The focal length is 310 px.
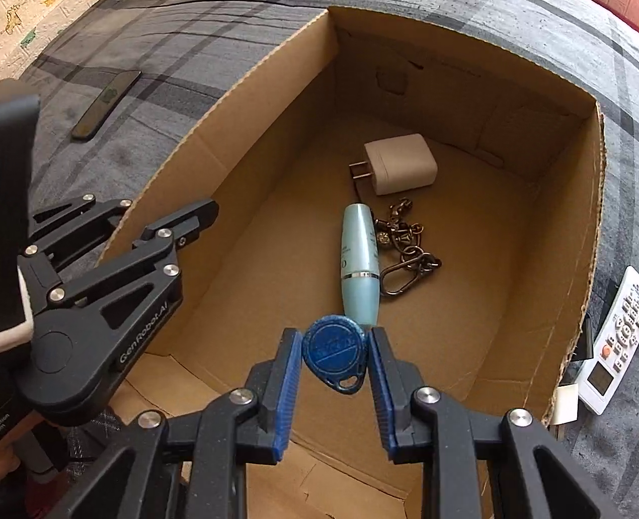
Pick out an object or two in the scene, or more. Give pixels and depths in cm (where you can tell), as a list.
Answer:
- box [597,211]: 10.4 cm
- blue key fob [335,352]: 11.5 cm
- teal bottle [361,256]: 20.2 cm
- white remote [620,342]

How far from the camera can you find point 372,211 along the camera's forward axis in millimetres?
231

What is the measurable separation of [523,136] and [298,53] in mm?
184

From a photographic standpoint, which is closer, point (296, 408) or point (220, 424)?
point (220, 424)

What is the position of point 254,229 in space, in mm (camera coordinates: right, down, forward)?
(-53, -25, 248)

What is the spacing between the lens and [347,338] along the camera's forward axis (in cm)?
11.7

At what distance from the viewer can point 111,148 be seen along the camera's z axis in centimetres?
32.0

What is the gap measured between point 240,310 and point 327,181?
0.12 m

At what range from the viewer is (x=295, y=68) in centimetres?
18.8

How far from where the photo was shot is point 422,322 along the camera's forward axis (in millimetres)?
205

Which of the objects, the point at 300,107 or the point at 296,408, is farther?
the point at 300,107

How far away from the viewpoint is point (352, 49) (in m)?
0.21

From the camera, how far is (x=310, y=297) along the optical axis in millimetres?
224

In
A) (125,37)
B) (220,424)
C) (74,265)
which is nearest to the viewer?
(220,424)

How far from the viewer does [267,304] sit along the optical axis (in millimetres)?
226

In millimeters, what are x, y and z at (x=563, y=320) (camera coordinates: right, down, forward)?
(109, 28, 105)

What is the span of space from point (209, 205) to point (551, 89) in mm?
239

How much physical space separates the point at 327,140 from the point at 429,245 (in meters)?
0.13
